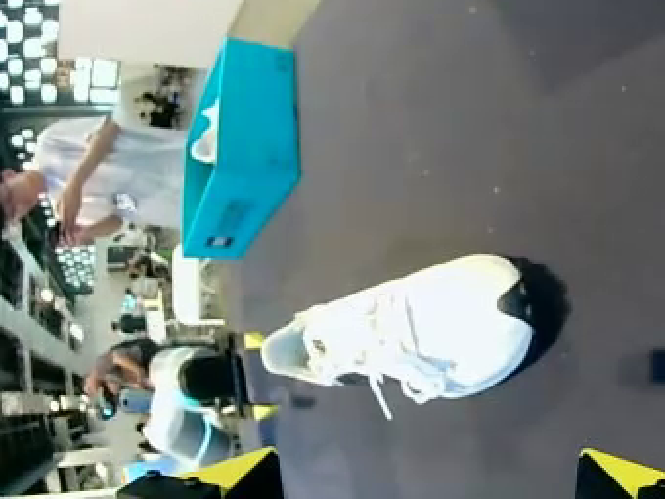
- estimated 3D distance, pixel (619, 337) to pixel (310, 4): 3.562 metres.
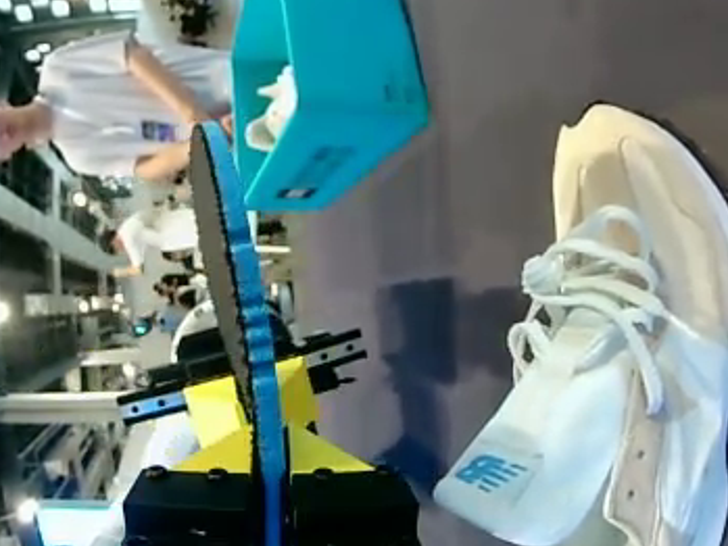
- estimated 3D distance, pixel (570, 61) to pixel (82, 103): 1.192 metres.
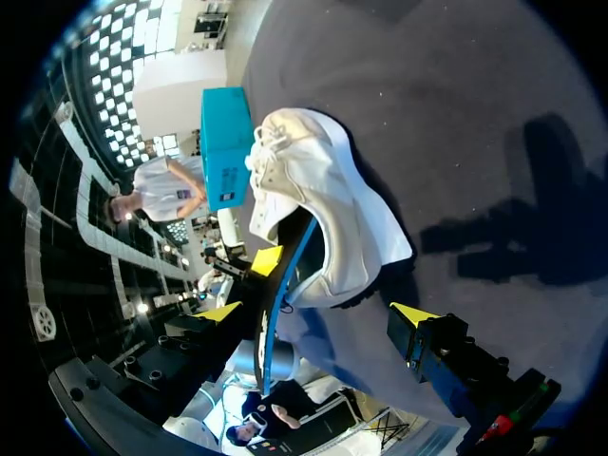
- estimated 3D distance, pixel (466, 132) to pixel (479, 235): 0.082 metres.
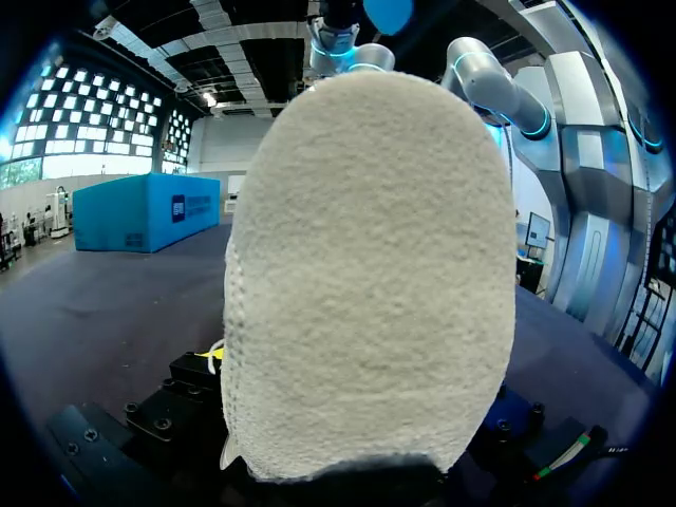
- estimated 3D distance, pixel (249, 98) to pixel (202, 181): 6.635 metres.
